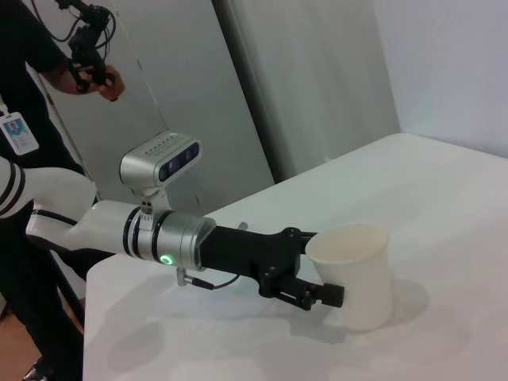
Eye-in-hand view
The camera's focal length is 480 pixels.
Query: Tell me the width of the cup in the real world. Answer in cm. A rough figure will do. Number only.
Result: 6
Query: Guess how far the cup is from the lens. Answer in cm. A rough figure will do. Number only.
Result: 41
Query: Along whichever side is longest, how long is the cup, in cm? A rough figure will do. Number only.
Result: 10
